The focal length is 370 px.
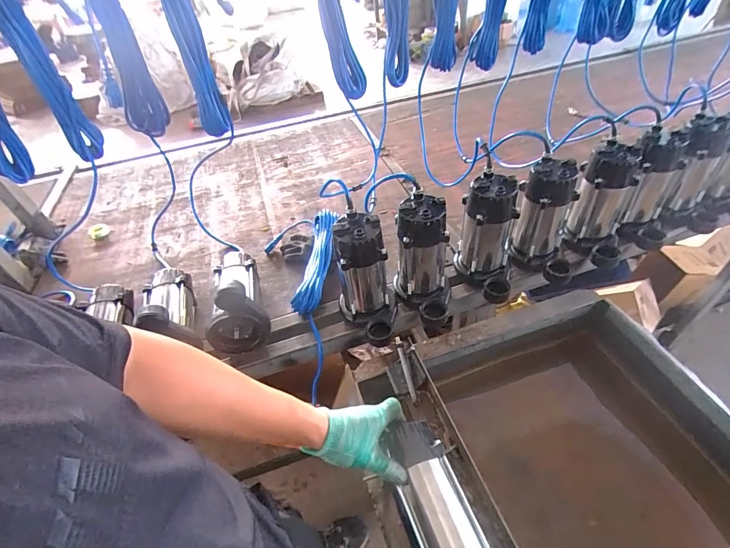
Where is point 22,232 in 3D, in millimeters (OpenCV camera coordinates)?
(-988, -121, 1078)

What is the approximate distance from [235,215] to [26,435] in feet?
3.271

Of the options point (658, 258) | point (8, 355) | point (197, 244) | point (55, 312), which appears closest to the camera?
point (8, 355)

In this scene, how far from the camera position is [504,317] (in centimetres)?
74.5

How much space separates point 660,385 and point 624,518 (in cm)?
25.6

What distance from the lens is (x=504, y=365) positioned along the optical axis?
2.704ft

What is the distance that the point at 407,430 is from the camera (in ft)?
1.789

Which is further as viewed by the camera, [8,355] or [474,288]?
[474,288]

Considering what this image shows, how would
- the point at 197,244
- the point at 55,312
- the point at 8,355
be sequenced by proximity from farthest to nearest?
the point at 197,244, the point at 55,312, the point at 8,355

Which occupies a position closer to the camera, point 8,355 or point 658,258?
point 8,355

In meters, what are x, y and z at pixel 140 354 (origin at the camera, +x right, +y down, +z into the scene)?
(-0.226, 0.081, 0.375)

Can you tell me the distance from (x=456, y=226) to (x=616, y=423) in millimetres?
560

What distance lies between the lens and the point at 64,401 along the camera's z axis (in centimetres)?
21.0

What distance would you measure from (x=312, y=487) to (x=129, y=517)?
3.993 ft

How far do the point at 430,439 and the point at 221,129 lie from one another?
735 millimetres

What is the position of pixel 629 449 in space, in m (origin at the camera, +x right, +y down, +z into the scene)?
(0.525, 0.348, 0.742)

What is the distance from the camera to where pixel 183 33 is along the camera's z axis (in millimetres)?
625

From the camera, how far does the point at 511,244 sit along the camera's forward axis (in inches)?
32.71

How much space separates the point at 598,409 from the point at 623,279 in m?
0.817

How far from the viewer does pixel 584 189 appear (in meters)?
0.801

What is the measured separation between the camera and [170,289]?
0.810 meters

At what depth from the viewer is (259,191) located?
119.1cm

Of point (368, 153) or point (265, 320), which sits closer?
point (265, 320)
